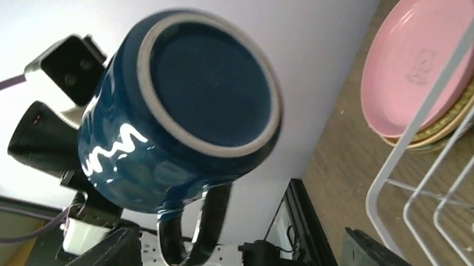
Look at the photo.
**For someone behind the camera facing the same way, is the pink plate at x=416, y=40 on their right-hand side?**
yes

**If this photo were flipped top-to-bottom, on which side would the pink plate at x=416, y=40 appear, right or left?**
right

